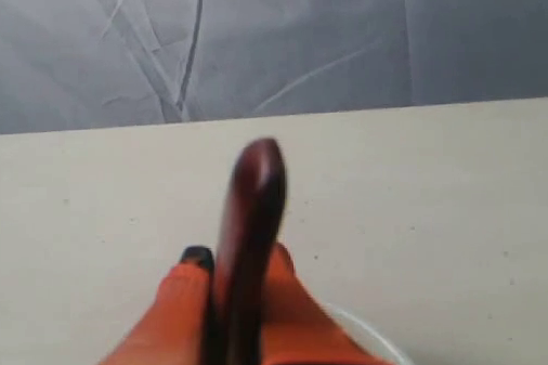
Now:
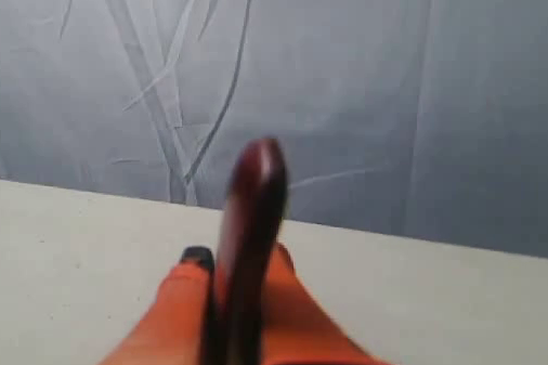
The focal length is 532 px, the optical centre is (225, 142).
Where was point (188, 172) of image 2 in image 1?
[179, 98]
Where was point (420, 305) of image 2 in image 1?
[429, 167]
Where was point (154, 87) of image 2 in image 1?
[120, 10]
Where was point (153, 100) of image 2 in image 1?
[122, 24]
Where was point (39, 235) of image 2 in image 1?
[22, 178]
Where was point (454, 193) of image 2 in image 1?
[459, 56]
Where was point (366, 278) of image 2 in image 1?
[367, 152]
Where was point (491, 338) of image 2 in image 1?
[511, 184]
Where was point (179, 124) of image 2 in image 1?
[155, 45]
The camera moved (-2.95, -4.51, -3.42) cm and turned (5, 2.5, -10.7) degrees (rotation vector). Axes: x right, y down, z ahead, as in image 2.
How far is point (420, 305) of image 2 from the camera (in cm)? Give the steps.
Same point in image 1: (429, 167)
Lens distortion: small
Without the rotation = (429, 167) rotated by (-5, -2.5, 10.7) degrees = (393, 248)
Disparity in y = 248 − 305 = -57 px
Pixels from centre = 248 − 142 = 106 px
Depth = (focal length × move down − pixels from centre × move ahead) / disparity = (532 × (-4.51) − 106 × (-3.42)) / (-57) = (-2399.32 − (-362.52)) / (-57) = -2036.8 / (-57) = 35.7 cm
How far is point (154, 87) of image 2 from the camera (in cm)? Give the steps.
Same point in image 1: (120, 10)
Lens distortion: small
Without the rotation = (120, 10) rotated by (-5, -2.5, 10.7) degrees = (120, 38)
Disparity in y = 38 − 87 = -49 px
Pixels from centre = 38 − 142 = -104 px
Depth = (focal length × move down − pixels from centre × move ahead) / disparity = (532 × (-4.51) − (-104) × (-3.42)) / (-49) = (-2399.32 − 355.68) / (-49) = -2755 / (-49) = 56.2 cm
